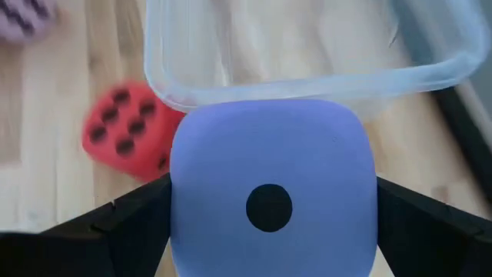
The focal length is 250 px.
Is the horizontal gap from the pink die at x=28, y=15 to the right edge bigger than half the image width?
=> yes
Would pushing the red die at x=131, y=126 to the left, as seen from the camera, move it toward the pink die at x=28, y=15?
=> yes
Starting at the middle of the photo, does the path to the red die at x=131, y=126 head towards or away from the left border?
=> towards
